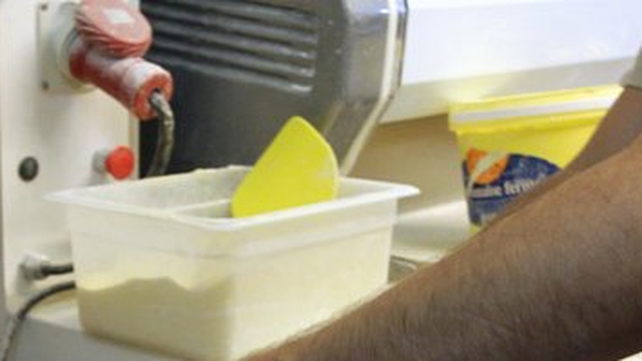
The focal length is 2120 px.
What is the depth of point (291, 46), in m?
1.84
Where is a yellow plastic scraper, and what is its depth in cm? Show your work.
Position in the image: (289, 173)
Edge pixels: (231, 214), (327, 144)
Apparent size = sqrt((327 - 231)^2 + (214 - 144)^2) = 119 px
Actual size ≈ 9.7 cm
Depth = focal length * actual size / apparent size = 2120 * 9.7 / 119 = 172.8 cm
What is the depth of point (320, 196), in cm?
171.1
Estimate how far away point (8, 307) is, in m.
1.77
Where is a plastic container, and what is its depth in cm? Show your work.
Position in the image: (222, 262)
Edge pixels: (77, 269), (389, 254)
Apparent size = sqrt((389 - 77)^2 + (269 - 254)^2) = 312 px
Actual size ≈ 24.7 cm
Depth = focal length * actual size / apparent size = 2120 * 24.7 / 312 = 167.8 cm
